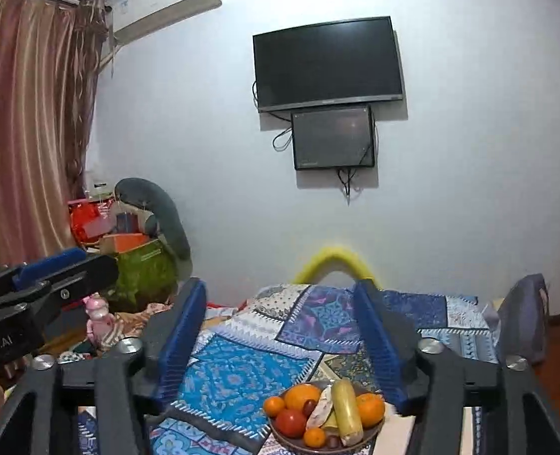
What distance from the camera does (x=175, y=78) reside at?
169.2 cm

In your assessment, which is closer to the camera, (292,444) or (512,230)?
(292,444)

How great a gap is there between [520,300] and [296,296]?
118.6 centimetres

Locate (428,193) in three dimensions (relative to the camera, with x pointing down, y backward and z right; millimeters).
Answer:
(-160, -1387, 723)

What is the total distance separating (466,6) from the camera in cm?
107.8

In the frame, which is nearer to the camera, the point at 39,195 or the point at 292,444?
the point at 292,444

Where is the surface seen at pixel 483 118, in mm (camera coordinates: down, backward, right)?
(-520, -1208, 1000)

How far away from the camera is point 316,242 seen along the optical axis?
1.630 m

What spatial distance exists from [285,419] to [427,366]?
17.51 inches

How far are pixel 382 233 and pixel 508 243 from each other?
702 mm

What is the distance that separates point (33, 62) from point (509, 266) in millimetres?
3011

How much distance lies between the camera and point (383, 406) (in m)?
0.427

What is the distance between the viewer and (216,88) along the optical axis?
5.318ft

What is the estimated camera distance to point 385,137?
140.0 centimetres

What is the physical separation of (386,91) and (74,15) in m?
2.229

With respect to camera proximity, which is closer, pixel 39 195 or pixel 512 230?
pixel 512 230

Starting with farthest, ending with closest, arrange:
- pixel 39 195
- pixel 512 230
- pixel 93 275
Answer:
pixel 39 195
pixel 512 230
pixel 93 275

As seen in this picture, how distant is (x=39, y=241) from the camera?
4.756ft

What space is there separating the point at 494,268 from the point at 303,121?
1261 millimetres

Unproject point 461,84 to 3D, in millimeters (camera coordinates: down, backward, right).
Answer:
(-685, -1208, 890)

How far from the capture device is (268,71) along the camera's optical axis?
4.720 ft

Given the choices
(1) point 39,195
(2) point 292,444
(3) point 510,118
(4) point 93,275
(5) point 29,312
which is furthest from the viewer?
(1) point 39,195

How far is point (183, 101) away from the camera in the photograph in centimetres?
170.4
